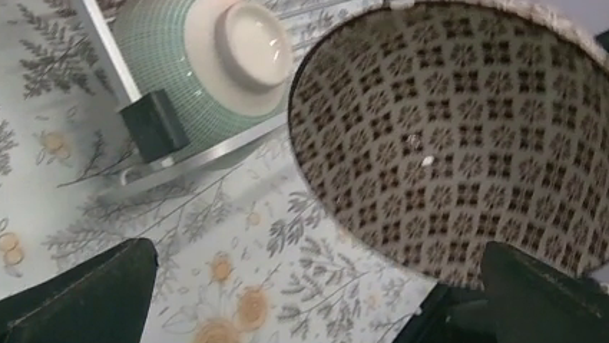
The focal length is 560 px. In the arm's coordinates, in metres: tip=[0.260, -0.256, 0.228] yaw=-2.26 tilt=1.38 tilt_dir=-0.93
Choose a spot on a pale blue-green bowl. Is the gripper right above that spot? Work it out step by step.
Pale blue-green bowl: pixel (212, 53)
Spot straight below the gripper: (2, 325)
Gap right in the image ≈ 0.036 m
Gap up in the image ≈ 0.131 m
Image right, in the arm's axes = (cos(yaw), sin(yaw)) = (cos(-2.26), sin(-2.26)) = (-0.636, -0.772)
Image up, in the arm's axes = (-sin(yaw), cos(yaw)) = (0.772, -0.636)
Move = gap right × image right + gap up × image up = 0.036 × (-0.636, -0.772) + 0.131 × (0.772, -0.636) = (0.078, -0.111) m
New position = tip + move = (0.260, -0.256) + (0.078, -0.111) = (0.338, -0.367) m
Distance to move = √(0.078² + (-0.111)²) = 0.136 m
Lined up (within 0.02 m)? 0.136 ≥ 0.02, so no
